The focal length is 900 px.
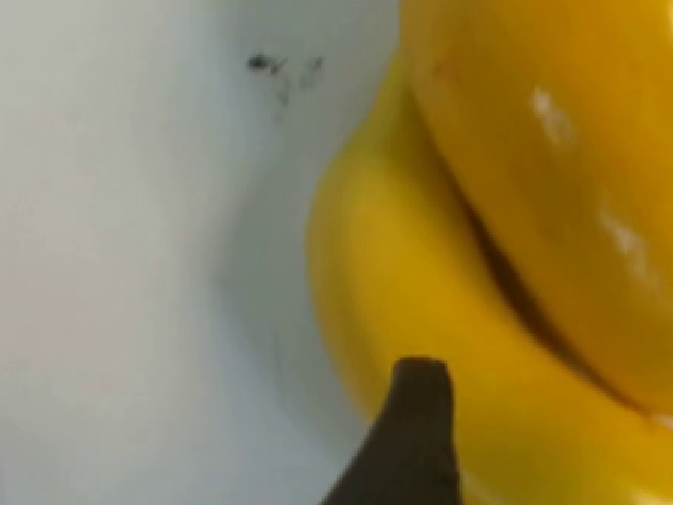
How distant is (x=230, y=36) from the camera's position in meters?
0.20

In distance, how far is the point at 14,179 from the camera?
0.669 ft

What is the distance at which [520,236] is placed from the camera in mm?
156

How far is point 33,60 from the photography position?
0.665 feet

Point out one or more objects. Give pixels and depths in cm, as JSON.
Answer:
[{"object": "banana", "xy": [508, 451], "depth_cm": 15.8}]

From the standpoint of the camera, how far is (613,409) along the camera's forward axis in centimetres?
16.3

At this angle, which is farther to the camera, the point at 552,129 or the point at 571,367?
the point at 571,367

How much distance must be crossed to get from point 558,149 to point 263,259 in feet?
0.27

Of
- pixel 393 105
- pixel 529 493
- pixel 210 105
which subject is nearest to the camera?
pixel 529 493

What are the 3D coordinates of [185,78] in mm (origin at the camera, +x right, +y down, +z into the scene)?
(-33, -39, 202)

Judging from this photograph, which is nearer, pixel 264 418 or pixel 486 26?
pixel 486 26

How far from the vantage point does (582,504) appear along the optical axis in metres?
0.15

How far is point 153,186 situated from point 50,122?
0.03m

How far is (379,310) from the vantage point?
166mm

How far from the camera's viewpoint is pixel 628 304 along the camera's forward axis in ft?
0.48

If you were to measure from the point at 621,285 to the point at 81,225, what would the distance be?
0.389 ft

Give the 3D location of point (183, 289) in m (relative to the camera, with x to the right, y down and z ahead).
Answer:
(-0.034, 0.008, 0.204)

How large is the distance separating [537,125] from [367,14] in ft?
0.23
